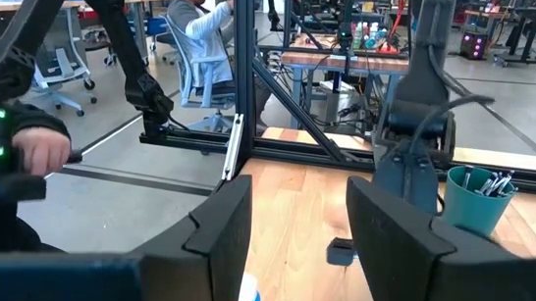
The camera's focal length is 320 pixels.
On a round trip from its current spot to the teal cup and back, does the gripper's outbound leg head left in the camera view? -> No.
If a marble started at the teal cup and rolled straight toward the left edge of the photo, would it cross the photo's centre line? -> Yes.
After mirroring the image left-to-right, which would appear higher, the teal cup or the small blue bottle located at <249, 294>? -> The teal cup.
